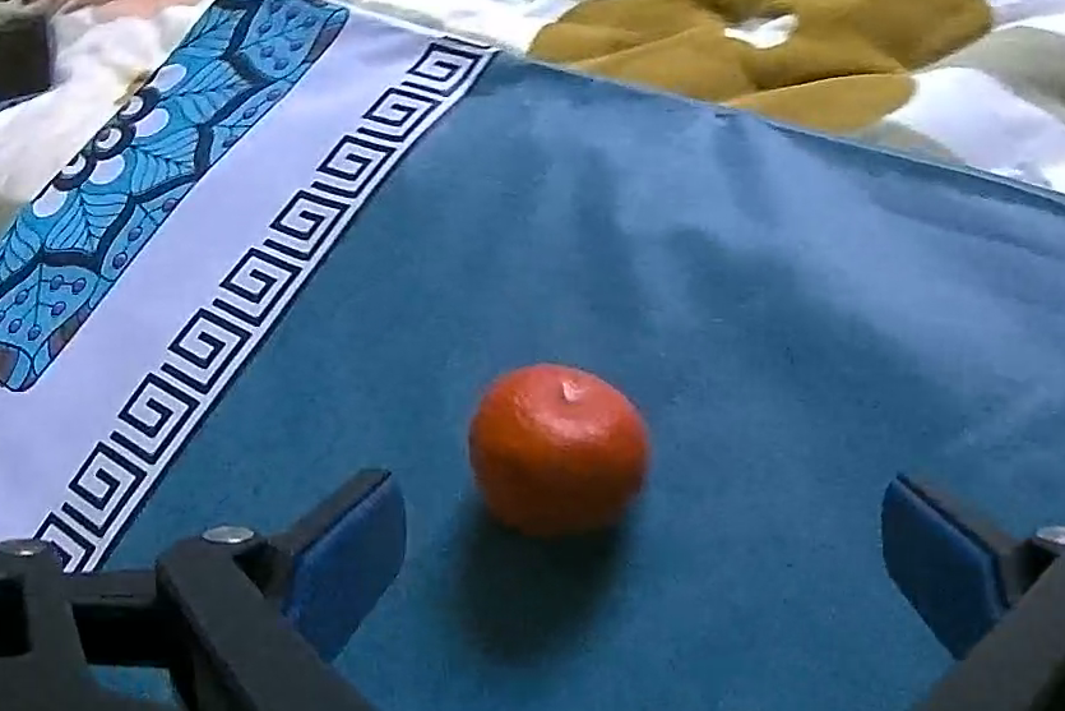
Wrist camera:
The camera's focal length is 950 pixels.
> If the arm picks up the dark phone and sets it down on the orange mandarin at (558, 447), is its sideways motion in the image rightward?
yes
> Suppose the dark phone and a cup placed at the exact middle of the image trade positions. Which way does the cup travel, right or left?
left
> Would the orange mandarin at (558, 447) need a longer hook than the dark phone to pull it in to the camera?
no
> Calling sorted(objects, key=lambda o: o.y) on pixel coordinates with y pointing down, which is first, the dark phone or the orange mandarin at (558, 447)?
the dark phone
